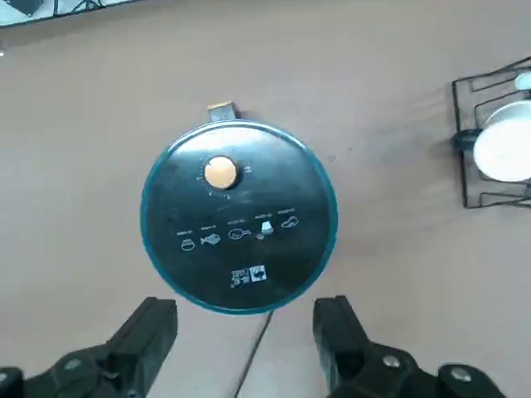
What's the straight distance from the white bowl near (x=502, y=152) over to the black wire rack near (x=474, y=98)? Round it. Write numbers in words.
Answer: Seventeen centimetres.
